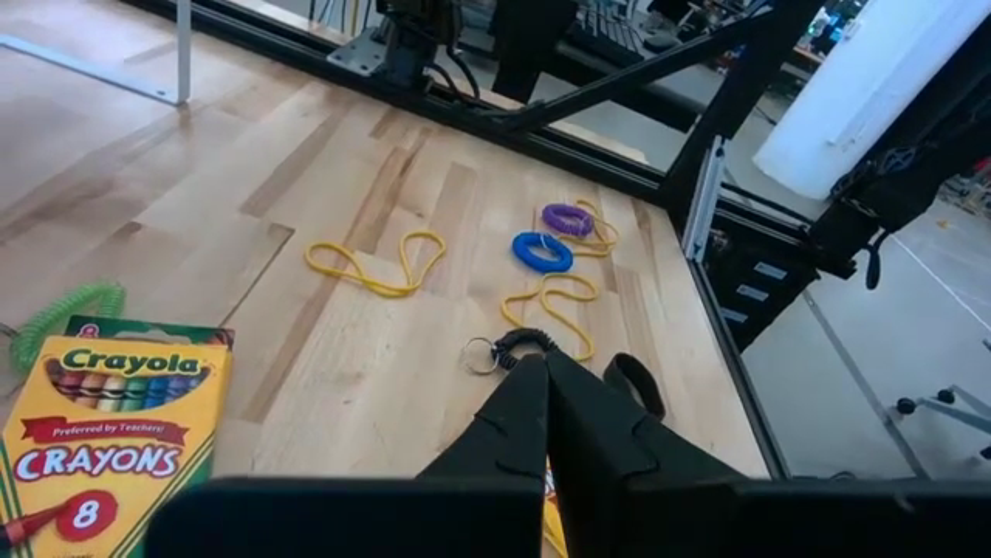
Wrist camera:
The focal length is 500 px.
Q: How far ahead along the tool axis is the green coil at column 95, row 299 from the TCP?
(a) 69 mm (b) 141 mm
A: (b) 141 mm
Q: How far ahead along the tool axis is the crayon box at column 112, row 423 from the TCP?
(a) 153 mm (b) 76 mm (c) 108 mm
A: (b) 76 mm
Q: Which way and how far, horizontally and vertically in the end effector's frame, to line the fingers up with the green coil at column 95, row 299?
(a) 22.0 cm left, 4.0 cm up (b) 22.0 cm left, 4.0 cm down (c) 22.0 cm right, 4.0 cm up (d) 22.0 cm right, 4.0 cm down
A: (b) 22.0 cm left, 4.0 cm down
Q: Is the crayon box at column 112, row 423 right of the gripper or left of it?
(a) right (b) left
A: (b) left
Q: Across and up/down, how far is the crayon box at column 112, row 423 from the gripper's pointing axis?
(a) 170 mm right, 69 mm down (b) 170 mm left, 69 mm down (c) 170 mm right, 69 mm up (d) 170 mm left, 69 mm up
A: (b) 170 mm left, 69 mm down
